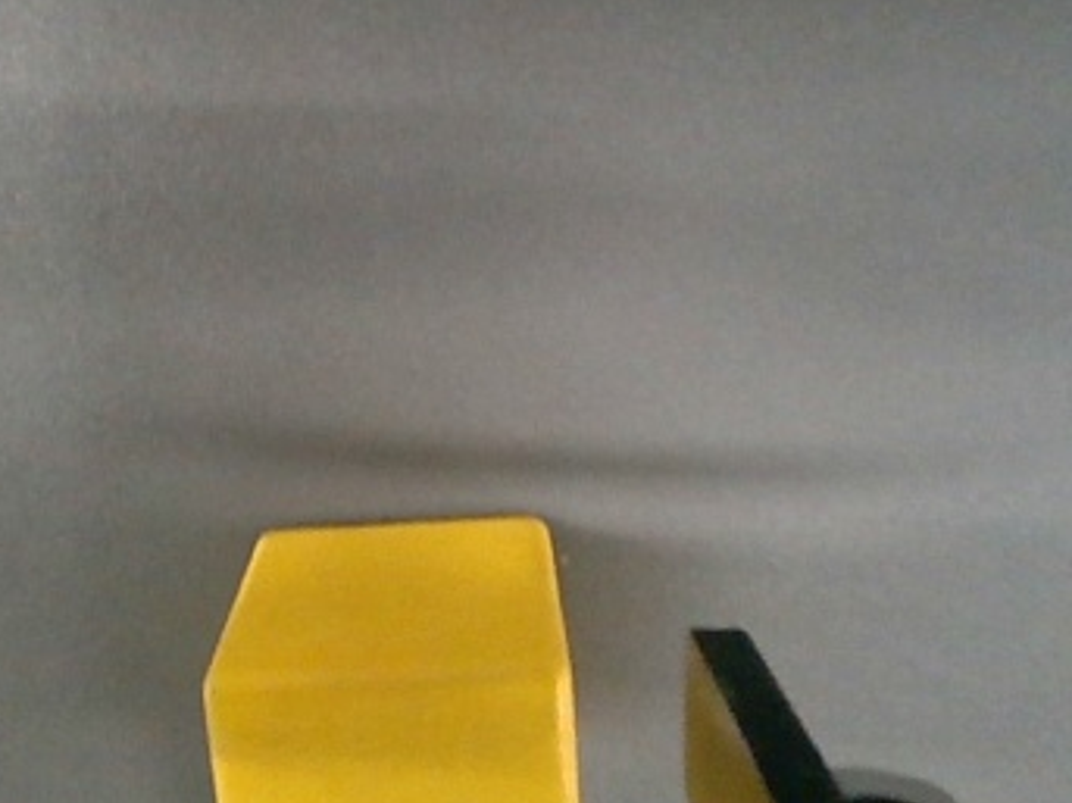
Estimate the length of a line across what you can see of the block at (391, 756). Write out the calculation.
Real size: about 4.8 cm
Opposite edges: (214, 767), (573, 745)
Size in pixels = sqrt((573 - 214)^2 + (767 - 745)^2) = 360 px
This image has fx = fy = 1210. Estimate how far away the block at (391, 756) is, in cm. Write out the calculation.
Depth = focal length * real size / size in pixels = 1210 * 4.8 / 360 = 16.1 cm
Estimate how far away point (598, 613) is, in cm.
21.0
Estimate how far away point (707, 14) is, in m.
0.190
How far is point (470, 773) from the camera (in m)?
0.162
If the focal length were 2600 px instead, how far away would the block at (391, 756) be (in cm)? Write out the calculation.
Depth = focal length * real size / size in pixels = 2600 * 4.8 / 360 = 34.7 cm
